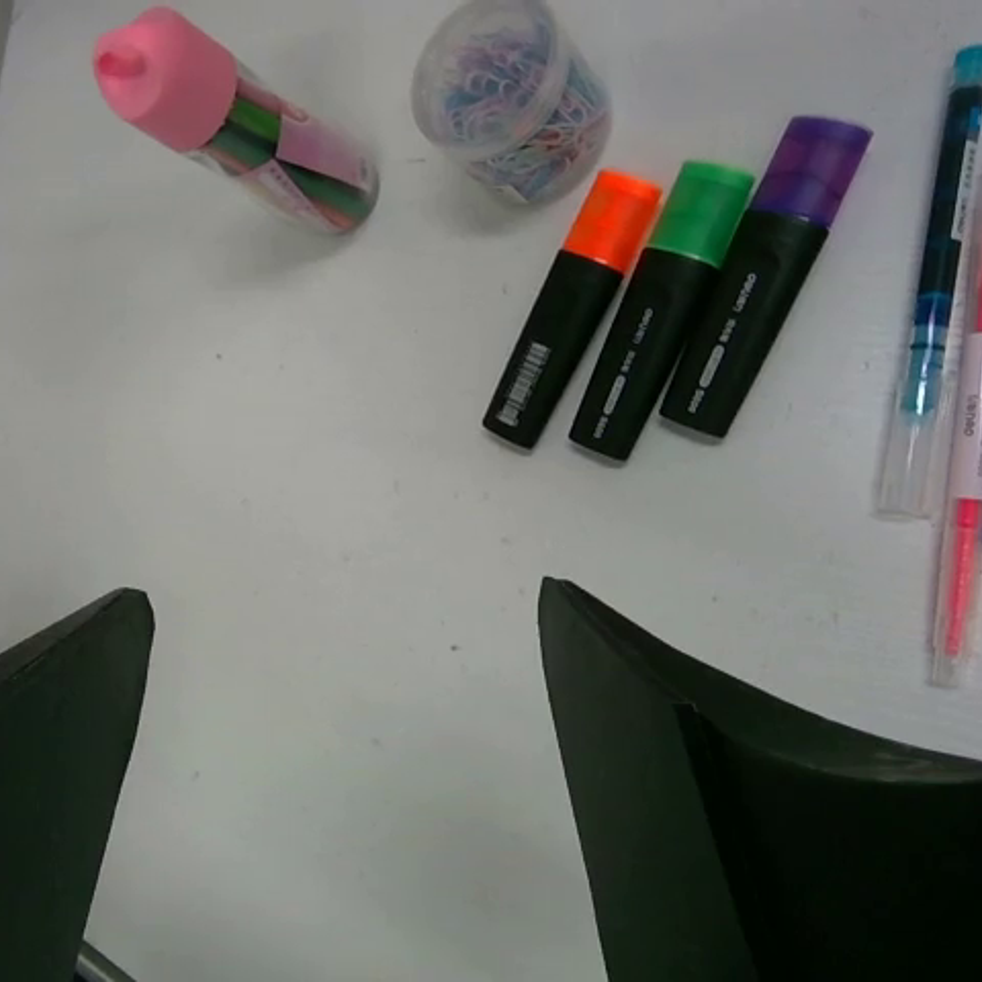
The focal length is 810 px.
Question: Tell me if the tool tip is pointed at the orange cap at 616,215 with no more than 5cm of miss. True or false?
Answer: False

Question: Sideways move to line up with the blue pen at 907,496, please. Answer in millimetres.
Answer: Best guess: 165mm to the right.

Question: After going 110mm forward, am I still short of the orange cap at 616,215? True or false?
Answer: True

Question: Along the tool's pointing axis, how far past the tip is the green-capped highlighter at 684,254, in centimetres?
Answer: Something like 15.4cm.

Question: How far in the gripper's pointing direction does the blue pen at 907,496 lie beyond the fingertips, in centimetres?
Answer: That'd be 7.2cm.

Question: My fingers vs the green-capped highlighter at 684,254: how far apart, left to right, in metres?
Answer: About 0.110m to the right.

